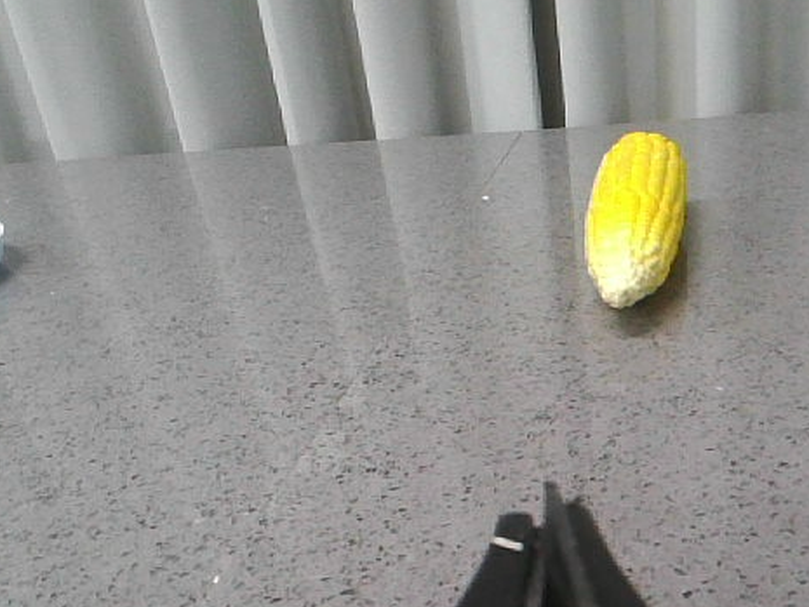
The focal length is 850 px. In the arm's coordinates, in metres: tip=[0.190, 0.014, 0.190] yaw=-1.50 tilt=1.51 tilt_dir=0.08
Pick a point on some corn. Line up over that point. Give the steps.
Corn: at (635, 209)
Spot straight below the gripper: below the image
Error right in the image ≈ 0.039 m
Error up in the image ≈ 0.295 m
Image right, in the arm's axes = (cos(yaw), sin(yaw)) = (cos(-1.50), sin(-1.50)) = (0.071, -0.997)
Image up, in the arm's axes = (-sin(yaw), cos(yaw)) = (0.997, 0.071)
Move = error right × image right + error up × image up = 0.039 × (0.071, -0.997) + 0.295 × (0.997, 0.071) = (0.297, -0.018) m
Target = tip + move = (0.190, 0.014) + (0.297, -0.018) = (0.487, -0.004) m
Distance to move = √(0.297² + (-0.018)²) = 0.298 m
Lined up already (within 0.02 m)? 0.298 ≥ 0.02, so no
